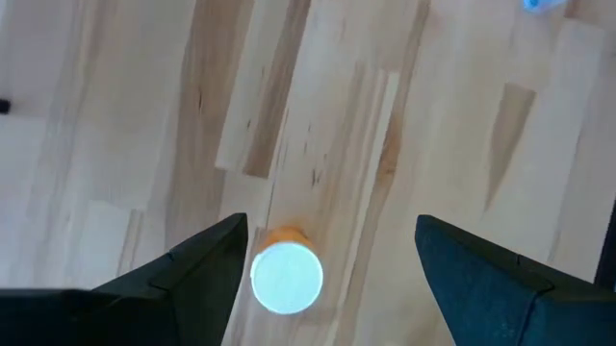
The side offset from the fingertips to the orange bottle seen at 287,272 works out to 25 millimeters to the left.
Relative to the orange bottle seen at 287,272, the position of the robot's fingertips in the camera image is higher.
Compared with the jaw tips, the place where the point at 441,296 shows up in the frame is lower.
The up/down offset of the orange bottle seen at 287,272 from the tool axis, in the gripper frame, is 71 millimeters down.
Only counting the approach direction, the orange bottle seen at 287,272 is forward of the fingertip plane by 69 millimeters.
